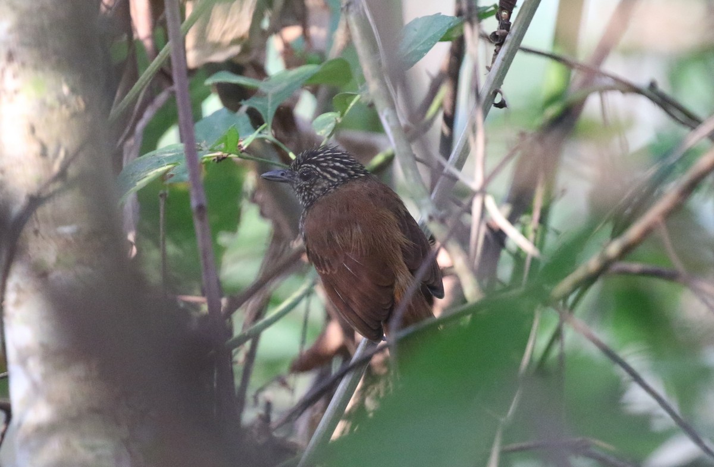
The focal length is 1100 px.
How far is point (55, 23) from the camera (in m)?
0.390
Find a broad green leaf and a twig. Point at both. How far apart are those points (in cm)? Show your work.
Broad green leaf: pixel (287, 84), depth ≈ 57.2 cm
Twig: pixel (384, 346), depth ≈ 39.4 cm
Difference in the image plane ≈ 12.6 cm
Depth difference = 57.2 - 39.4 = 17.8 cm
Distance = √(difference in the image plane² + depth difference²) = √(12.6² + 17.8²) = 21.8 cm
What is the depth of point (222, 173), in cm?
70.2
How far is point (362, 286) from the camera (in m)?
0.608
